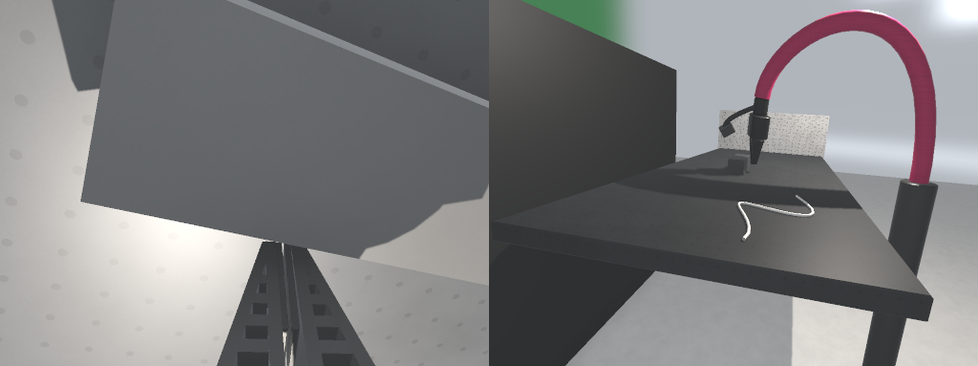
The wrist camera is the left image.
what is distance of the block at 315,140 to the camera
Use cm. ~8.1 cm
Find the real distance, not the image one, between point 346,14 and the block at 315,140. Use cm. ~5.4 cm
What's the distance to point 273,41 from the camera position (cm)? ~6.9 cm
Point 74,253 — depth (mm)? ~145 mm
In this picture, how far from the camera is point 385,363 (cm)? ~21.5 cm
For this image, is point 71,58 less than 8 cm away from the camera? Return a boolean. false
